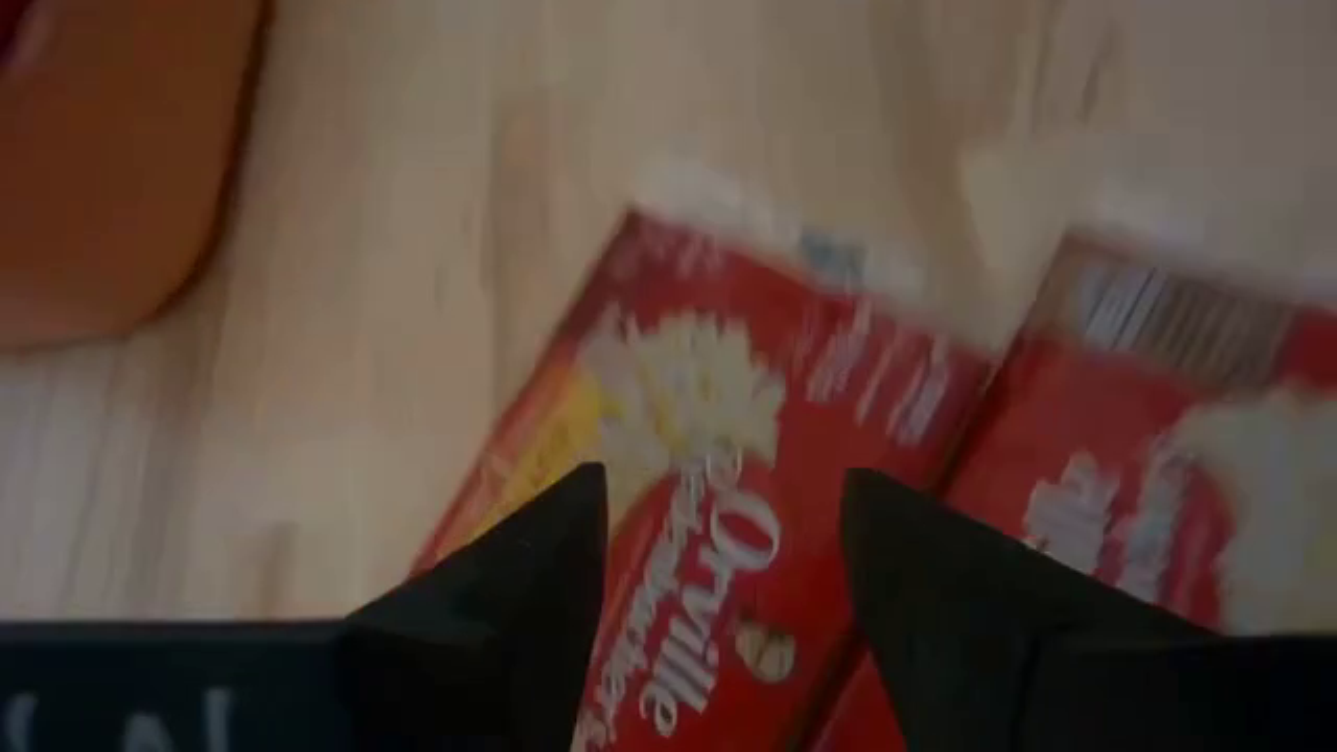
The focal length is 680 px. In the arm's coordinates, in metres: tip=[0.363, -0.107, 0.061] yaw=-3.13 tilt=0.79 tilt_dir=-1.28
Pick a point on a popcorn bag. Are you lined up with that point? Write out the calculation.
Popcorn bag: at (1143, 462)
Where the gripper would land if lowered vertically: (776, 545)
Offset right in the image ≈ 0.073 m
Offset up in the image ≈ 0.011 m
Image right, in the arm's axes = (cos(yaw), sin(yaw)) = (cos(-3.13), sin(-3.13)) = (-1.000, -0.012)
Image up, in the arm's axes = (-sin(yaw), cos(yaw)) = (0.012, -1.000)
Move = offset right × image right + offset up × image up = 0.073 × (-1.000, -0.012) + 0.011 × (0.012, -1.000) = (-0.073, -0.012) m
Goal = tip + move = (0.363, -0.107) + (-0.073, -0.012) = (0.290, -0.119) m
Length of the move = √((-0.073)² + (-0.012)²) = 0.074 m
Lined up (within 0.02 m)? 0.074 ≥ 0.02, so no
